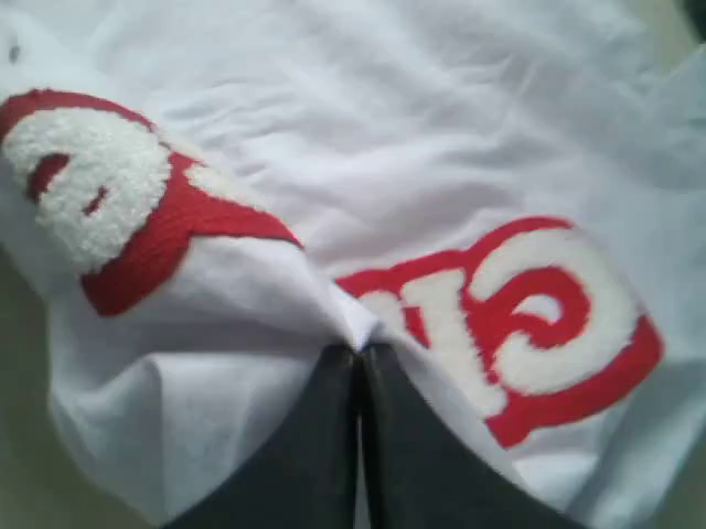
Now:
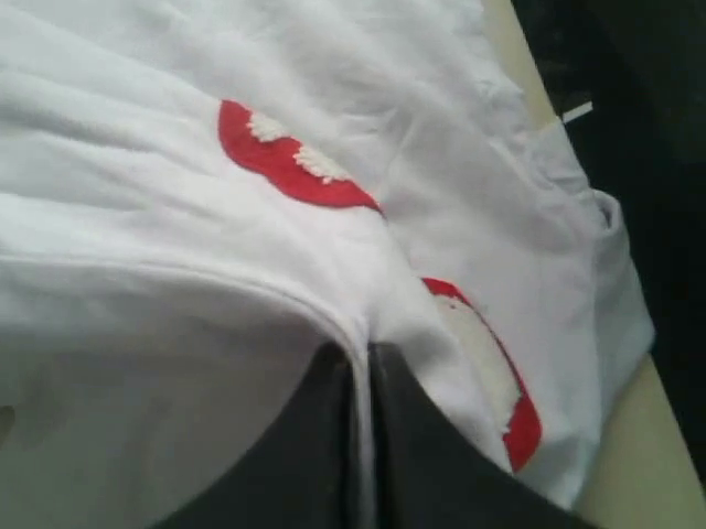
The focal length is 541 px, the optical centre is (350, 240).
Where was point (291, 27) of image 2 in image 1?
out of view
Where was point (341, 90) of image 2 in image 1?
[462, 44]
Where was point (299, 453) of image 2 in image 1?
on the gripper
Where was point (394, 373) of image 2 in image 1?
on the gripper
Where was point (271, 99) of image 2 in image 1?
[399, 58]
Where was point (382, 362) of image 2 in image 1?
on the gripper
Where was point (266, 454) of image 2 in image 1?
on the gripper
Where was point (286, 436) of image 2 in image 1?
on the gripper
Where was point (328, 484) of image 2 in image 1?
on the gripper
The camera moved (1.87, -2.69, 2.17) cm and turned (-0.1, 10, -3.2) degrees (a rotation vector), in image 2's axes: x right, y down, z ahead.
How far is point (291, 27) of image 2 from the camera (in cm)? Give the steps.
Same point in image 1: out of view, so can't triangulate
Depth: about 28.0 cm
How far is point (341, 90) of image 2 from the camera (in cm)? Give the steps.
Same point in image 1: (462, 44)
Lens distortion: small
Without the rotation = (462, 44) rotated by (0.1, -10, 3.2) degrees = (377, 51)
Disparity in y = 51 - 90 = -39 px
Pixels from centre = 51 - 240 = -189 px
Depth = (focal length * move down - pixels from centre * move ahead) / disparity = (541 * (-2.69) - (-189) * 2.17) / (-39) = (-1455.29 - (-410.13)) / (-39) = -1045.16 / (-39) = 26.8 cm
